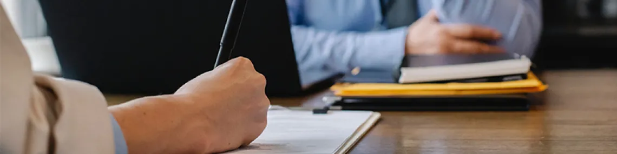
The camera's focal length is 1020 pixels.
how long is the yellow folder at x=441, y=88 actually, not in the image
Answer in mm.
approximately 322 millimetres

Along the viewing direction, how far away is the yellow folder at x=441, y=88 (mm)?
approximately 1517 millimetres

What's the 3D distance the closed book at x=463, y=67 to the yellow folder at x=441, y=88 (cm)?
approximately 6.4 centimetres

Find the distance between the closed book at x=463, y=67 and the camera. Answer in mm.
approximately 1556 millimetres

